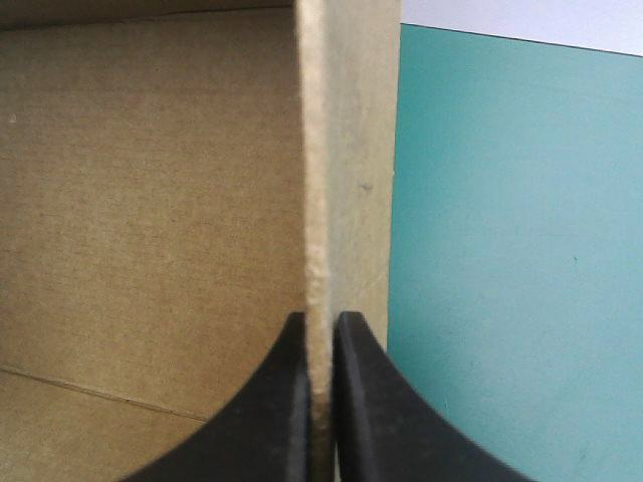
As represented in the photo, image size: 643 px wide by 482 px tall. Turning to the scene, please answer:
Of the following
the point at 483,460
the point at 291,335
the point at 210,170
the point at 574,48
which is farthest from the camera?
the point at 574,48

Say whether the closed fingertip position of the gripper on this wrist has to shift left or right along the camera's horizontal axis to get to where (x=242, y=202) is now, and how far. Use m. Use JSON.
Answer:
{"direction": "left", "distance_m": 0.030}

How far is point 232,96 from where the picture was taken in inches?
6.95

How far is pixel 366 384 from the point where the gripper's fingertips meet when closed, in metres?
0.037

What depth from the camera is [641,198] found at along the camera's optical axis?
41.2cm

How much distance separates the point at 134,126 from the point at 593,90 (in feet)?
1.421

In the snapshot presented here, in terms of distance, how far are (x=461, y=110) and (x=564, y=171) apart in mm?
113

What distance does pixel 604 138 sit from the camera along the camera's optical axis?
0.443 metres

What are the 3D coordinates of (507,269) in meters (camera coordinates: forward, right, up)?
(0.418, 0.157, -0.044)

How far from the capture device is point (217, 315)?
19.6 cm

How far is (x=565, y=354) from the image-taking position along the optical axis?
1.249 feet

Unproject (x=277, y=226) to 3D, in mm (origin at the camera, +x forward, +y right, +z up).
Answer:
(183, -16, -3)

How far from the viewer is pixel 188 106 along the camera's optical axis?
181 millimetres

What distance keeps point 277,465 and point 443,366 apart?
366mm

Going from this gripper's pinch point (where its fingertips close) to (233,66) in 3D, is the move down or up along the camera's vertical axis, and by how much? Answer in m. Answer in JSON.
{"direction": "up", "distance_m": 0.085}

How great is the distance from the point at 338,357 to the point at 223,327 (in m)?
0.105

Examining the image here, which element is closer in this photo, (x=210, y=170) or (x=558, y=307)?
(x=210, y=170)

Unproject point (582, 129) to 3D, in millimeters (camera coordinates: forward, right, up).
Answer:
(452, 236, 80)

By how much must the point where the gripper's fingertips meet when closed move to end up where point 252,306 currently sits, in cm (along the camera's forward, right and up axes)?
(7.0, -2.8, -0.2)

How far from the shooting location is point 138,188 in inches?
7.58

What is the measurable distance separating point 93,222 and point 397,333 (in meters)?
0.287

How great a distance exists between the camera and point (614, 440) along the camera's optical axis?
350mm

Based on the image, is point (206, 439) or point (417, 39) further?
point (417, 39)

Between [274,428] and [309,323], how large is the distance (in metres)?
0.029

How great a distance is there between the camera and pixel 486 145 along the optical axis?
18.54 inches

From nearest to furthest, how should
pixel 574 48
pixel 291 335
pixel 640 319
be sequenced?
1. pixel 291 335
2. pixel 640 319
3. pixel 574 48

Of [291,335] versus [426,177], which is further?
[426,177]
